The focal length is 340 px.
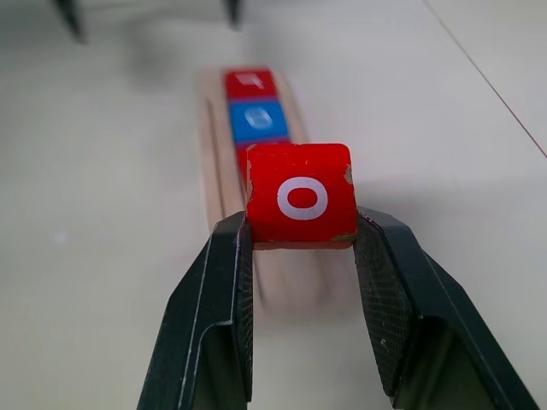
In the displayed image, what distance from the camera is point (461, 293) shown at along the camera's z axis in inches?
2.42

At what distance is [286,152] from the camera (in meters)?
0.103

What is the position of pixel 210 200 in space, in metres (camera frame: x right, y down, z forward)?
(-0.030, -0.002, 0.174)

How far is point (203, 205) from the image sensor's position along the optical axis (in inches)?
6.88

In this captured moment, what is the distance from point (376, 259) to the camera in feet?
0.247

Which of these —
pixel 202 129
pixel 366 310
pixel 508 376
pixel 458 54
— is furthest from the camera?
pixel 458 54

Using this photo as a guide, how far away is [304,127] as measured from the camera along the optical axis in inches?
8.07

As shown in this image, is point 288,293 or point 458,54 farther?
point 458,54

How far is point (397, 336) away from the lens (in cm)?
6.4

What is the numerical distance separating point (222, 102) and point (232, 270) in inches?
6.28

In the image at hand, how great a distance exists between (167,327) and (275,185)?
51 mm

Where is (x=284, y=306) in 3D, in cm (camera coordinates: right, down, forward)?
(0.6, 4.3, 14.1)

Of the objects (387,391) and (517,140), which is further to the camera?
(517,140)

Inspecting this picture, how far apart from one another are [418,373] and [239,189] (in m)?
0.125

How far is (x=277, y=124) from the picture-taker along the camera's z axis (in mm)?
190

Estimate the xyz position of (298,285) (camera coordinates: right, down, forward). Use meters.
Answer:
(0.013, 0.036, 0.149)

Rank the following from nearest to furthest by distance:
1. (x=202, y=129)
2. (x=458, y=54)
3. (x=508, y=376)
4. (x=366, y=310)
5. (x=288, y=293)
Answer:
(x=508, y=376), (x=366, y=310), (x=288, y=293), (x=202, y=129), (x=458, y=54)

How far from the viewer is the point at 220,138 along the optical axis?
7.53 inches

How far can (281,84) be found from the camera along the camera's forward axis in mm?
224

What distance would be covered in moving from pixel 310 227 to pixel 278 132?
0.344 ft

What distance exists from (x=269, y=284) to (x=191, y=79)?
14.6 centimetres

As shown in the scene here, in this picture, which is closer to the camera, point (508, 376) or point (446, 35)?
point (508, 376)
